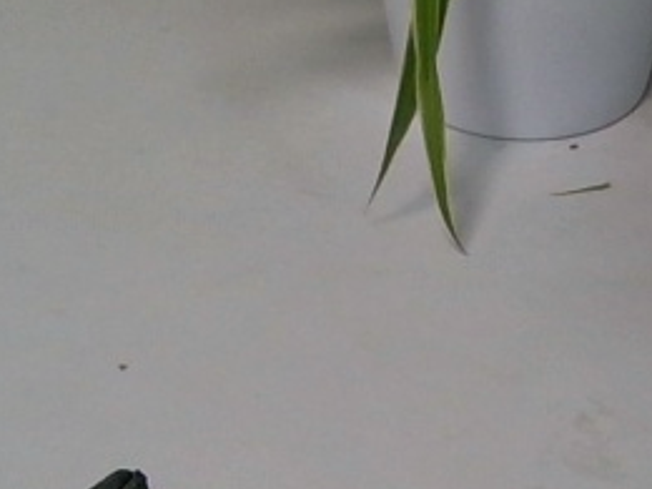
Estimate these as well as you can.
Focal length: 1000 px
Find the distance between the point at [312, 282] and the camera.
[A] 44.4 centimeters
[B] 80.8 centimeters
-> A
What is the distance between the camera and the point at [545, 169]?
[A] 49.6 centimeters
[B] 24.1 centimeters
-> A
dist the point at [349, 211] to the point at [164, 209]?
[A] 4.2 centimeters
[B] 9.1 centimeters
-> B
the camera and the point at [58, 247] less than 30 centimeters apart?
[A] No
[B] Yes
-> A
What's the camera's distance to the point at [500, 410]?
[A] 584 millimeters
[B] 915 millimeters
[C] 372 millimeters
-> C
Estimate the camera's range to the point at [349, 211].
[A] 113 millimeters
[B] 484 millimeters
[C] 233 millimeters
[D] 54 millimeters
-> B
